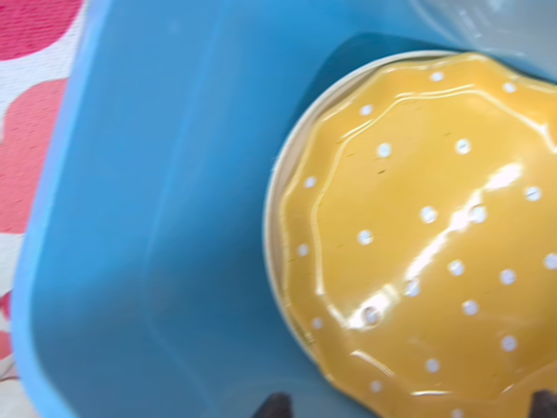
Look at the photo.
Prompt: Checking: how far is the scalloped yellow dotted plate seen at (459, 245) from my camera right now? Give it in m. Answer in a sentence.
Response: The scalloped yellow dotted plate seen at (459, 245) appears at a camera distance of 0.224 m.

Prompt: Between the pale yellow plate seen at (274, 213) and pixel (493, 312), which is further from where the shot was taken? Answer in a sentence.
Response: Of pixel (493, 312) and the pale yellow plate seen at (274, 213), the one farther from the camera is the pale yellow plate seen at (274, 213).

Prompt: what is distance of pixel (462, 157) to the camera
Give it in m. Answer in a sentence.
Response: Measured from the camera, pixel (462, 157) is 0.221 m away.

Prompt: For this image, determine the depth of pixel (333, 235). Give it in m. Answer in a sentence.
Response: In this image, the depth of pixel (333, 235) is roughly 0.258 m.

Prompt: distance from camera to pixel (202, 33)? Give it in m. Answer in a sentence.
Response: The range from the camera to pixel (202, 33) is 0.231 m.

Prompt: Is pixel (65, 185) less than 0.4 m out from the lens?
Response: yes

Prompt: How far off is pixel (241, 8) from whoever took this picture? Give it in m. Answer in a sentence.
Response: Pixel (241, 8) lies at roughly 0.233 m from the camera.

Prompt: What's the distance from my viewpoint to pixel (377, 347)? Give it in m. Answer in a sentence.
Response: The distance from the camera to pixel (377, 347) comes out to 0.245 m.

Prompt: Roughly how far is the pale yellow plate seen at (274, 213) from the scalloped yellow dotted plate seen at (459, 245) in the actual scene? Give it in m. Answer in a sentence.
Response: In the real scene, the pale yellow plate seen at (274, 213) and the scalloped yellow dotted plate seen at (459, 245) are separated by 0.110 m, point to point.

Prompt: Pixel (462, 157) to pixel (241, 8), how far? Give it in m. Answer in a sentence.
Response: The distance separating pixel (462, 157) and pixel (241, 8) is roughly 0.141 m.

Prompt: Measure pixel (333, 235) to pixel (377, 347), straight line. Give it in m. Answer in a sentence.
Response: distance from pixel (333, 235) to pixel (377, 347) is roughly 0.066 m

